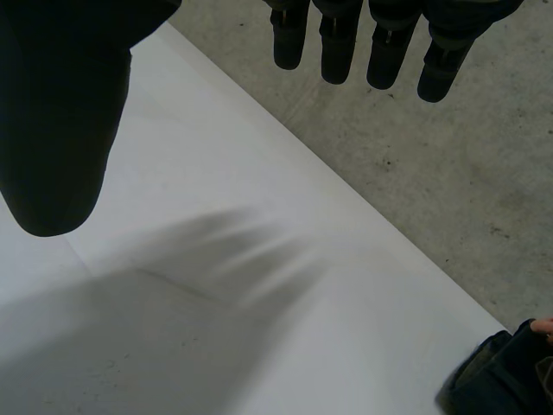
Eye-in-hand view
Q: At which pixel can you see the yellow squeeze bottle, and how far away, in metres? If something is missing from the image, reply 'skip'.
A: skip
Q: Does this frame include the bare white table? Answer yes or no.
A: Yes
